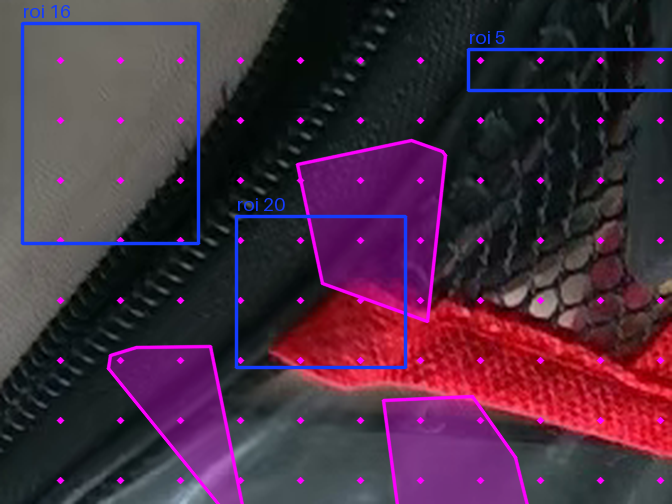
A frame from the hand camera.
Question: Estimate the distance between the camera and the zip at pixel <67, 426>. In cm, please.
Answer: 9.3 centimetres

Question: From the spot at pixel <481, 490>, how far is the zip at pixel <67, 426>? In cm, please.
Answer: 4.6 centimetres

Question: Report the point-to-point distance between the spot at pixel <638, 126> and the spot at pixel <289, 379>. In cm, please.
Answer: 4.2 centimetres

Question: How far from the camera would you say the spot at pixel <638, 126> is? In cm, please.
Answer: 9.5 centimetres

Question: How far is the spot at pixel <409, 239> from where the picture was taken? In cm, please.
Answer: 8.9 centimetres

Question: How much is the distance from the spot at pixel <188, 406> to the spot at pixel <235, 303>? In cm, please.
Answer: 1.1 centimetres

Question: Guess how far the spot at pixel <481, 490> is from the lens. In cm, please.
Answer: 10.8 centimetres

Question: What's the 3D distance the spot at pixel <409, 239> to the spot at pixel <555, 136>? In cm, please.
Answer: 1.7 centimetres

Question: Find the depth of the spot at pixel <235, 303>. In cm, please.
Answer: 8.9 centimetres

